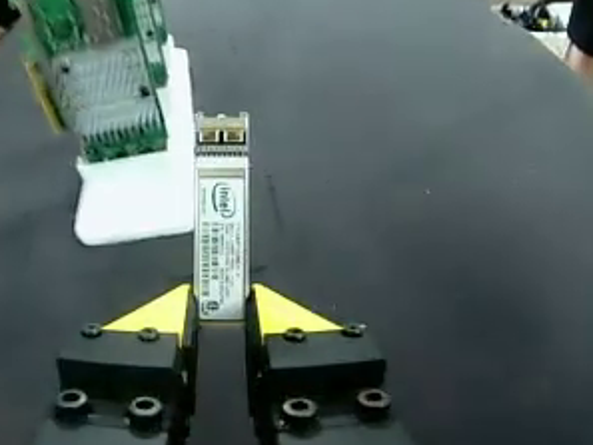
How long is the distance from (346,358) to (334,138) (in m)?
0.228

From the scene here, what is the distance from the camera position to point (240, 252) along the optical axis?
109mm

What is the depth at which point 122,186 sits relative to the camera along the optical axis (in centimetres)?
26.0

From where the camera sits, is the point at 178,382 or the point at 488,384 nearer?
the point at 178,382

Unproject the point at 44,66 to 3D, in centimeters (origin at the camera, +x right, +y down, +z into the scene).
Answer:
(-12.8, -7.6, 17.6)

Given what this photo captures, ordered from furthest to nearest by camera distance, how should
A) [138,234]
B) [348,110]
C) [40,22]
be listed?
[348,110]
[138,234]
[40,22]

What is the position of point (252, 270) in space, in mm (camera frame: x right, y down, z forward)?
(-23, 26, 225)

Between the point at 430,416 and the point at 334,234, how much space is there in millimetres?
115

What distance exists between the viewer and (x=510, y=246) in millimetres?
227

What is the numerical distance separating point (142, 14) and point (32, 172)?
0.148 meters

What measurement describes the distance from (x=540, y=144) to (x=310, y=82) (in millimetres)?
198

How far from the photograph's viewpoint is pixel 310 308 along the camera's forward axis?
21.0 centimetres

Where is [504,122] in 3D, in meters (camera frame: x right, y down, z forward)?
(0.167, -0.069, 0.298)

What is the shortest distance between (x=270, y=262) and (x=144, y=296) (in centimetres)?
7.0

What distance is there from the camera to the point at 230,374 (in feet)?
0.616

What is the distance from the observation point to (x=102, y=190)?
0.841ft

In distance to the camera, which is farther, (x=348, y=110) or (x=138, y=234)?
(x=348, y=110)

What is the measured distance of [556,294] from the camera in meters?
0.203

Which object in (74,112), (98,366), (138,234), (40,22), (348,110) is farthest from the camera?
(348,110)

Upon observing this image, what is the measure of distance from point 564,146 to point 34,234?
385mm

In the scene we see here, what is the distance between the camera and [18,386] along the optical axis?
0.171 meters

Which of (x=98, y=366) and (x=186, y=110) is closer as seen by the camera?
(x=98, y=366)

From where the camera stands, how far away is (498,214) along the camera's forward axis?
242 mm
